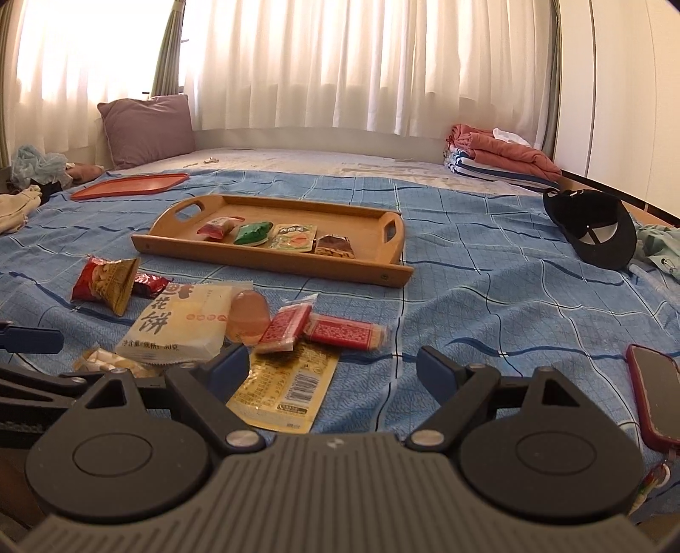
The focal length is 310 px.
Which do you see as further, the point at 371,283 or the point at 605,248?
the point at 605,248

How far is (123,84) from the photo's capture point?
1.183 meters

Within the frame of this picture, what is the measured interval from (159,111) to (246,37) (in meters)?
0.669

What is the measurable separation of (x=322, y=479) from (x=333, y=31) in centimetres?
189.2

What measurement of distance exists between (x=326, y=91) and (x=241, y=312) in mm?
1657

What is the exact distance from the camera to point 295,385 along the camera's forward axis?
0.669ft

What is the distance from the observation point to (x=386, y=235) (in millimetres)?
471

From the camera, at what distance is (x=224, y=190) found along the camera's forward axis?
2.267ft

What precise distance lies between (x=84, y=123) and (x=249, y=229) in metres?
1.363

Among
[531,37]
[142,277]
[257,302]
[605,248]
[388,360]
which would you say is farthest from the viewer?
[531,37]

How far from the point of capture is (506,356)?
239mm

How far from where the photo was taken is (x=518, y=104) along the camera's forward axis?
143.4 centimetres

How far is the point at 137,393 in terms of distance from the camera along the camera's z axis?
0.223ft

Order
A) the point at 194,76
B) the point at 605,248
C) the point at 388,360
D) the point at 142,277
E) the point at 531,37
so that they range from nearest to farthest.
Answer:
the point at 388,360 → the point at 142,277 → the point at 605,248 → the point at 531,37 → the point at 194,76

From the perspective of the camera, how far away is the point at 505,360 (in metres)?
0.233

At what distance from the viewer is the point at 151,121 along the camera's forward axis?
131.2 cm

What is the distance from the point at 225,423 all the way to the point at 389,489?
3.8 centimetres

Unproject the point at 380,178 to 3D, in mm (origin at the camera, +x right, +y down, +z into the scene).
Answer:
(129, -275, 914)

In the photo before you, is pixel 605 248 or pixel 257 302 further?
pixel 605 248

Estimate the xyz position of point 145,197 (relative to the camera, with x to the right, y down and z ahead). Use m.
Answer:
(-0.468, -0.180, 0.662)

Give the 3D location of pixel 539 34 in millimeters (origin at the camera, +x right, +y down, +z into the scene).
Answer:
(1195, -1396, 1177)

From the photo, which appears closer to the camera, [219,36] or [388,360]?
[388,360]

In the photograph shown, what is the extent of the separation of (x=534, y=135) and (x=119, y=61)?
2.368 metres
